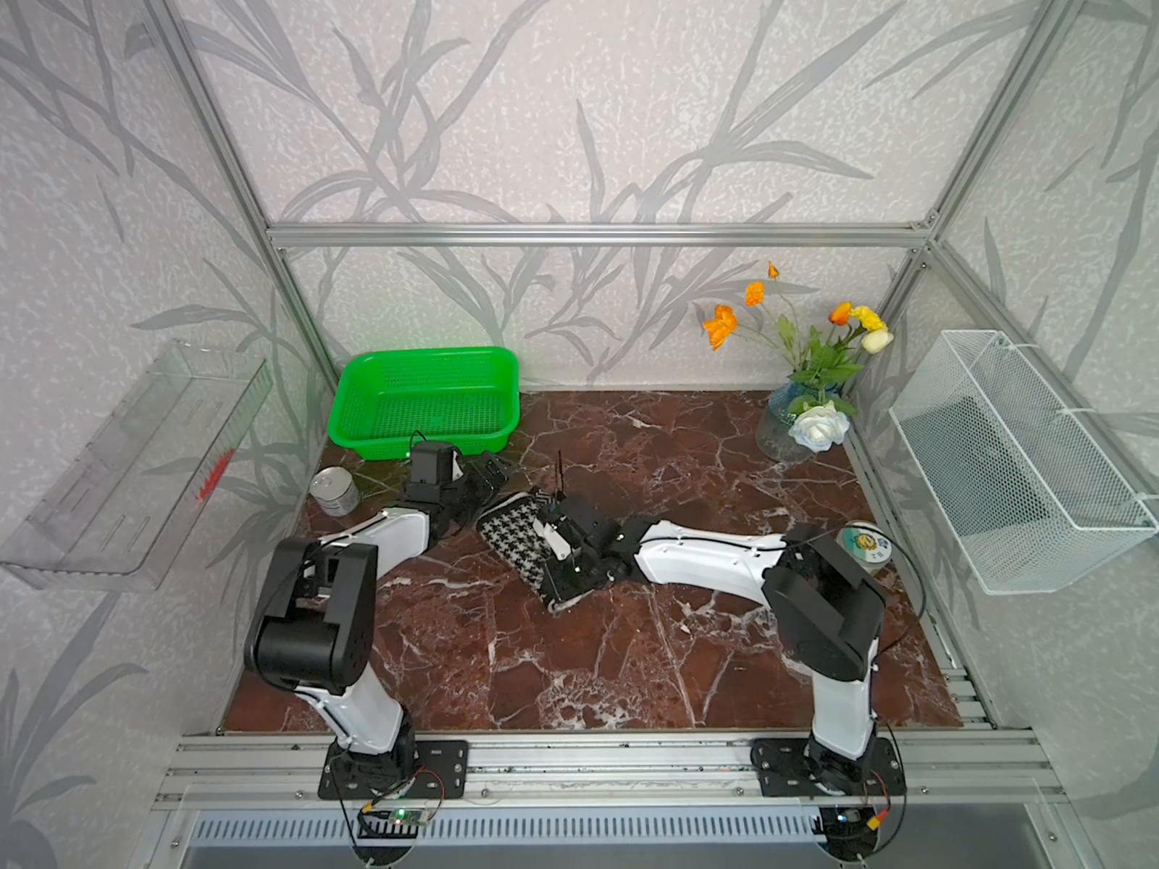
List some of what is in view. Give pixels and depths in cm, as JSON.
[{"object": "glass vase with flowers", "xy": [808, 413], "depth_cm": 83.1}, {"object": "silver tin can", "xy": [337, 494], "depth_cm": 98.3}, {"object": "white wire mesh basket", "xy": [1007, 494], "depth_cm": 87.4}]
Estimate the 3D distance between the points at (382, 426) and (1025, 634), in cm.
119.7
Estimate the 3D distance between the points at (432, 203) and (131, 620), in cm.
77.1
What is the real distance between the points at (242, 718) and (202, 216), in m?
0.774
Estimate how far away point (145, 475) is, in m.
0.720
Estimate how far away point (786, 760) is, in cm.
75.5
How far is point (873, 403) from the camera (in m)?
1.178
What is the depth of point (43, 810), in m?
0.579
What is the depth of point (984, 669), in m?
0.877
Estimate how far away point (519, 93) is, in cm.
81.1
